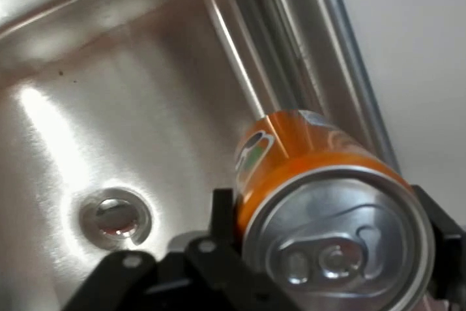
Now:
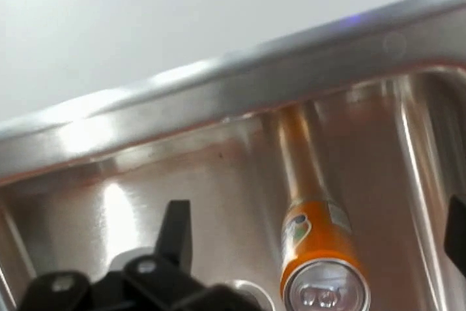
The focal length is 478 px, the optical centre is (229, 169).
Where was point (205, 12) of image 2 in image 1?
out of view
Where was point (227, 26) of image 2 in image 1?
out of view
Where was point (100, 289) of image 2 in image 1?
on the gripper
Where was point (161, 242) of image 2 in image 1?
on the gripper
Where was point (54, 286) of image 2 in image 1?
on the gripper
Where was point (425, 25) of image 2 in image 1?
out of view
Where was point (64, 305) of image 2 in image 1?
on the gripper
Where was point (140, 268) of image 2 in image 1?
on the gripper
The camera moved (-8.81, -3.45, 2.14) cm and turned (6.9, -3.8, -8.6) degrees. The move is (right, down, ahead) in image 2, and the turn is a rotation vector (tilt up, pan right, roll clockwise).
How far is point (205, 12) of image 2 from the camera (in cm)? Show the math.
In image 1: out of view, so can't triangulate
Depth ≈ 26.7 cm
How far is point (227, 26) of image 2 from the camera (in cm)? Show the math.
In image 1: out of view, so can't triangulate
Depth ≈ 26.7 cm
